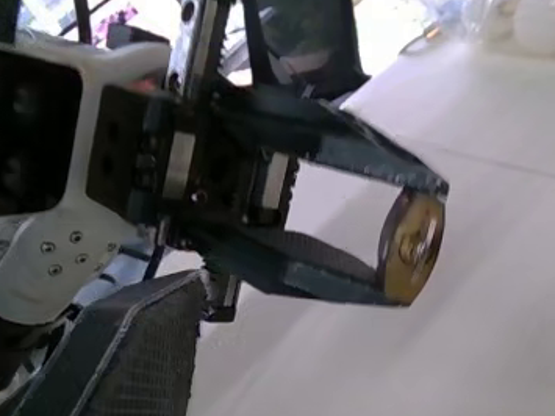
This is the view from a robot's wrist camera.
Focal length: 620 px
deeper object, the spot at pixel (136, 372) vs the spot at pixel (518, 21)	The spot at pixel (518, 21).
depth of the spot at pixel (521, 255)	323 mm.
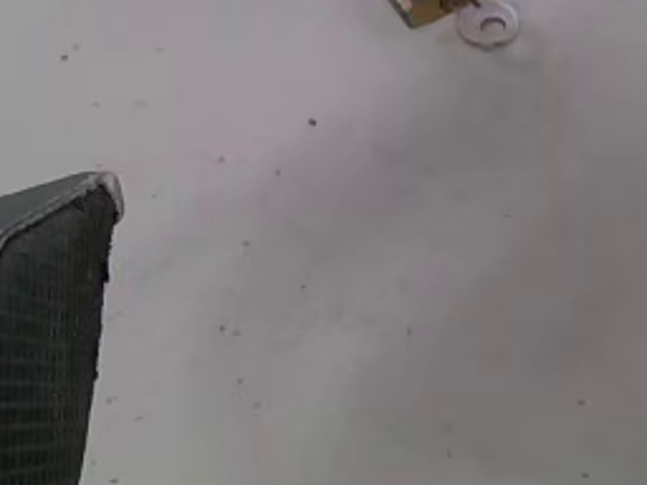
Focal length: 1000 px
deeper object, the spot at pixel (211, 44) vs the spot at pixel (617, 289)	The spot at pixel (211, 44).
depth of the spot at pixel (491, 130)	178 mm.
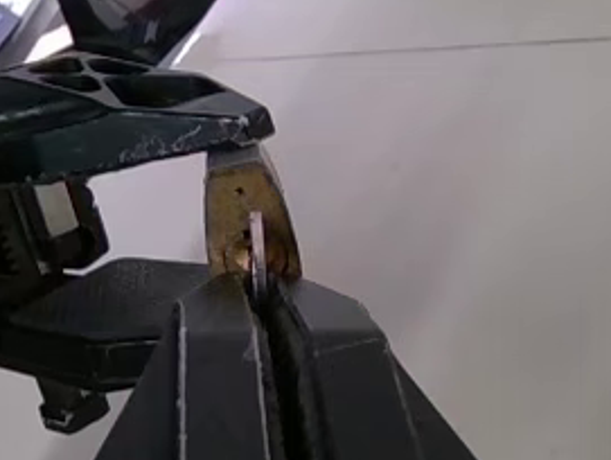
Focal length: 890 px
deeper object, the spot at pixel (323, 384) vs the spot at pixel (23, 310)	The spot at pixel (23, 310).
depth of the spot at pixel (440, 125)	377 mm.
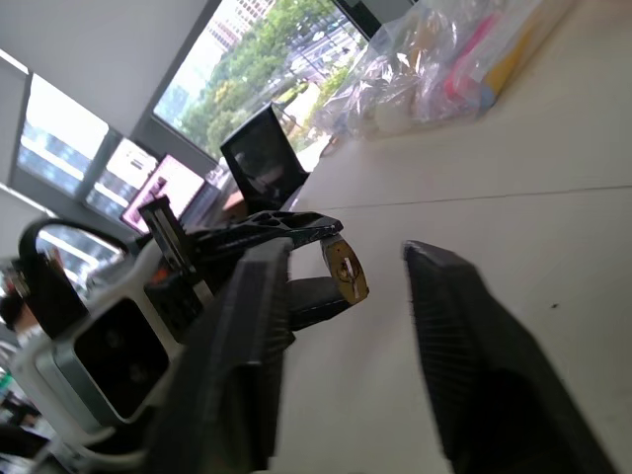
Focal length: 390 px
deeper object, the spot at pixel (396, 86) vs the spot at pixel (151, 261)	The spot at pixel (396, 86).
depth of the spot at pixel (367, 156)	560 mm.
